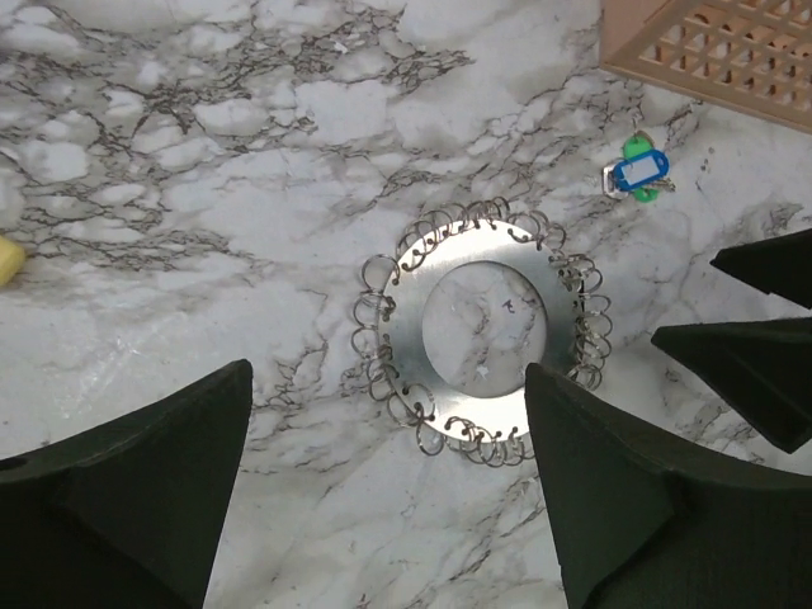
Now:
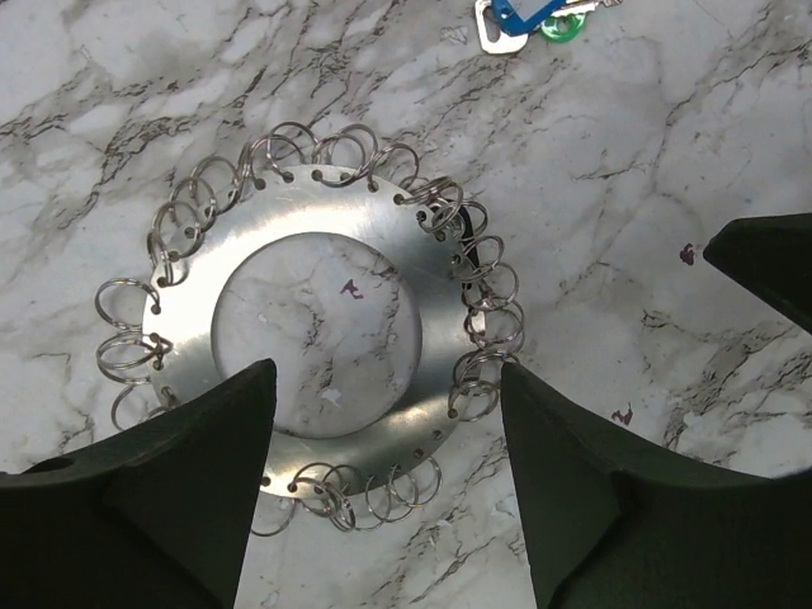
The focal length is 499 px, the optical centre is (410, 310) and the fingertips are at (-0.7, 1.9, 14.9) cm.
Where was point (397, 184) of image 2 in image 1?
[551, 250]
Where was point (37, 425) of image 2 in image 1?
[290, 337]
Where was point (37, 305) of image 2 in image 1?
[317, 257]
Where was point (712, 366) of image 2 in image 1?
[700, 414]
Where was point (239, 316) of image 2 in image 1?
[439, 302]
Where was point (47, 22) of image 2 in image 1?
[377, 99]
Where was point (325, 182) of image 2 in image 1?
[513, 236]
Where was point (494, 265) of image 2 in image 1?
[597, 314]
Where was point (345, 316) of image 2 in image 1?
[502, 321]
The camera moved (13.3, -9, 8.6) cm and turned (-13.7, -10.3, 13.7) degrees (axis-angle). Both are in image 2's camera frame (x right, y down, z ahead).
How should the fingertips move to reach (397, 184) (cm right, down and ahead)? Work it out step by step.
In image 1: (551, 250)
Lens distortion: small
Without the rotation = (551, 250) rotated by (13.7, 10.3, -13.7) degrees = (631, 65)
Shift in x = 631 - 397 = 234 px
Pixels from centre = 631 - 410 = 221 px
Depth = (focal length · move right - pixels from centre · move ahead) / shift = (499 · 13.3 - 221 · 8.6) / 234 = (6636.7 - 1900.6) / 234 = 4736.1 / 234 = 20.2 cm
Right of the camera = (x - centre x) · depth / focal length = (397 - 410) · 20.2 / 499 = -0.5 cm
Down from the camera = (y - centre y) · depth / focal length = (184 - 310) · 20.2 / 499 = -5.1 cm
From the fingertips = (right, down, depth) - fingertips = (-0.5, -5.1, 20.2) - (-0.7, 1.9, 14.9) = (0.2, -7.0, 5.3) cm
Is that point where the fingertips would close? no
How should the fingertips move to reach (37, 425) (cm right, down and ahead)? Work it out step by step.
In image 1: (290, 337)
Lens distortion: small
Without the rotation = (290, 337) rotated by (13.7, 10.3, -13.7) degrees = (376, 235)
Shift in x = 376 - 37 = 339 px
Pixels from centre = 376 - 410 = -34 px
Depth = (focal length · move right - pixels from centre · move ahead) / shift = (499 · 13.3 - (-34) · 8.6) / 339 = (6636.7 - (-292.4)) / 339 = 6929.1 / 339 = 20.4 cm
Right of the camera ≈ -15.5 cm
Down from the camera ≈ 4.8 cm
From the fingertips = (right, down, depth) - fingertips = (-15.5, 4.8, 20.4) - (-0.7, 1.9, 14.9) = (-14.8, 2.9, 5.5) cm
Is that point where the fingertips would close? no
